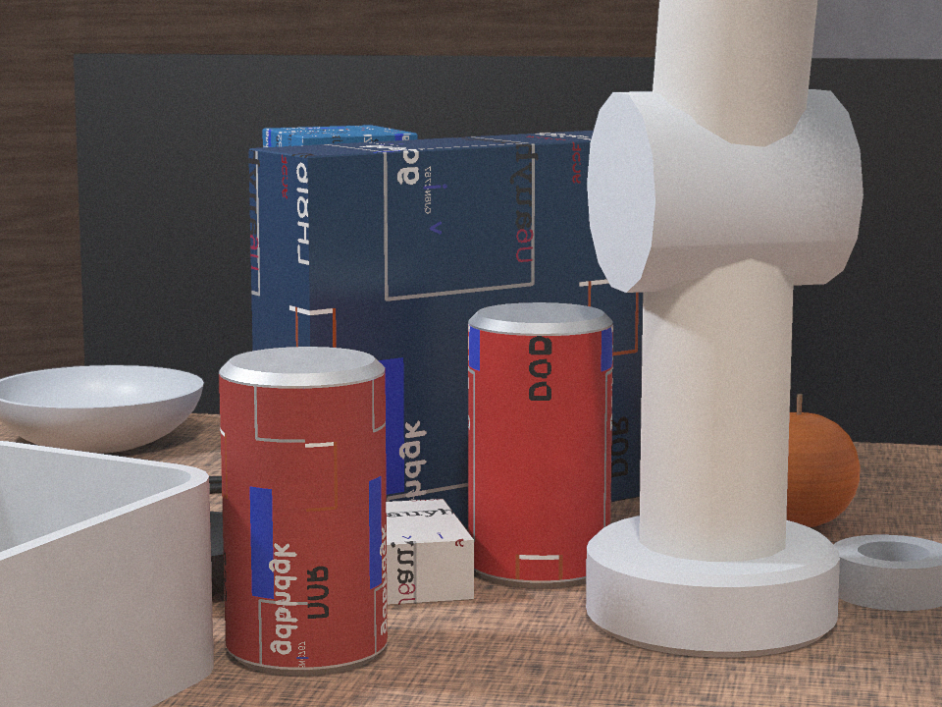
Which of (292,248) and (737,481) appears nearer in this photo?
(737,481)

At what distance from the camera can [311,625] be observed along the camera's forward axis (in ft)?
2.566

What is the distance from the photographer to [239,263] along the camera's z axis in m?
1.533

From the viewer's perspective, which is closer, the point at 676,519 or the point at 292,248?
the point at 676,519

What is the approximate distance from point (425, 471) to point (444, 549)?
0.107 m

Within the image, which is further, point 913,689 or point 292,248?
point 292,248

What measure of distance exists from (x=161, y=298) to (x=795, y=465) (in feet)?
2.323

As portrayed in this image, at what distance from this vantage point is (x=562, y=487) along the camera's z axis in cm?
89.2

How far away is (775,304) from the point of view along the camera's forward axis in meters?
0.811

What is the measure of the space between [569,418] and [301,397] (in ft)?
0.539

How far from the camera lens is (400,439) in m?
0.970

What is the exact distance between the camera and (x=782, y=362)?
0.821 m

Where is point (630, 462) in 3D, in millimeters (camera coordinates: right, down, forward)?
(85, 58, 1057)

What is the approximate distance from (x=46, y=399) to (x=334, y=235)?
0.362 m

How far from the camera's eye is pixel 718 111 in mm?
784

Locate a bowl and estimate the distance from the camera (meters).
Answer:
(97, 391), 1.240 meters

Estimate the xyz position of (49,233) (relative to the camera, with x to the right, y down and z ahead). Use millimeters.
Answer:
(-835, -238, 3946)

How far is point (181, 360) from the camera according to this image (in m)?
1.557
